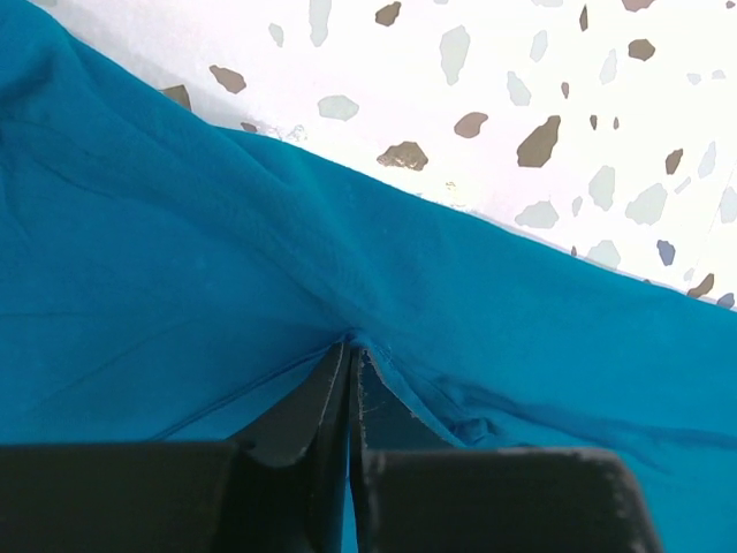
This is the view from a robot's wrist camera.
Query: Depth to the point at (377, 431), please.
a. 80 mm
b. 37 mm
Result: a. 80 mm
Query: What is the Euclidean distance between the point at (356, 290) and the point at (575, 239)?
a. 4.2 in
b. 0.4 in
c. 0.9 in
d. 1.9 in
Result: a. 4.2 in
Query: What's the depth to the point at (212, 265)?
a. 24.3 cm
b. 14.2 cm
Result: b. 14.2 cm
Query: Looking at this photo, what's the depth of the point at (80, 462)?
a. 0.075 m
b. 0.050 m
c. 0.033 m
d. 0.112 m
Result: c. 0.033 m
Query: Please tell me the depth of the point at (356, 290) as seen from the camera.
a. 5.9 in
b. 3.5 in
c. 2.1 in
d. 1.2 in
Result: a. 5.9 in
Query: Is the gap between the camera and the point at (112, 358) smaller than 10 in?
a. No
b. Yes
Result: b. Yes
